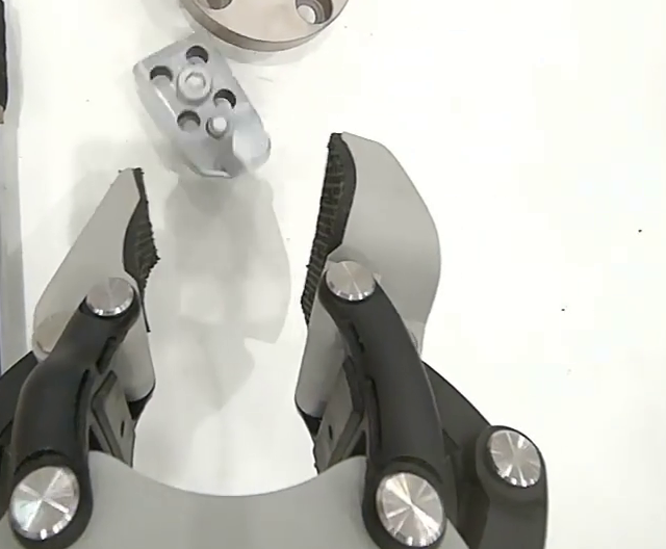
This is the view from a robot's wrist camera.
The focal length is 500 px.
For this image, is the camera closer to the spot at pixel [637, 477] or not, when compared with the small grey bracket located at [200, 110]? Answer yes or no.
no
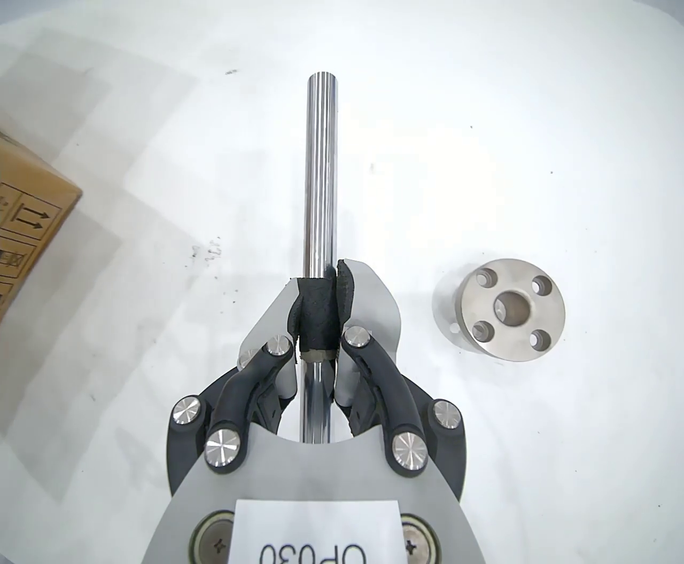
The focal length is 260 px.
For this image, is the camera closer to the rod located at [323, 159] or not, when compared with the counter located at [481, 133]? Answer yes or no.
yes
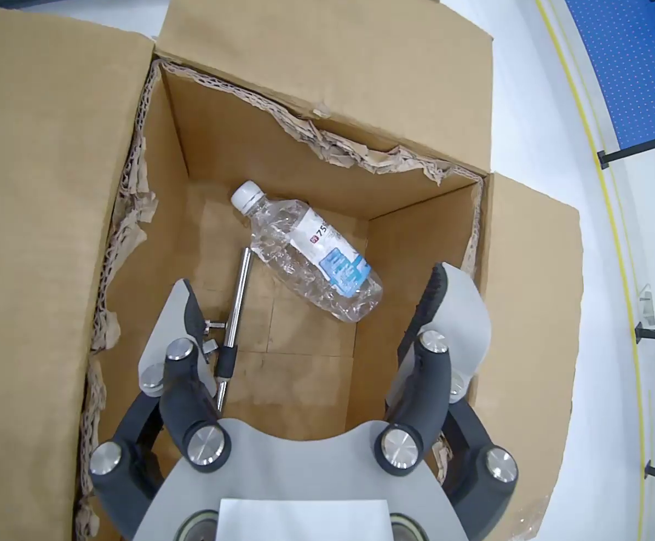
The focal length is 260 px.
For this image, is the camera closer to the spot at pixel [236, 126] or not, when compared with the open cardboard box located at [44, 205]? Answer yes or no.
no
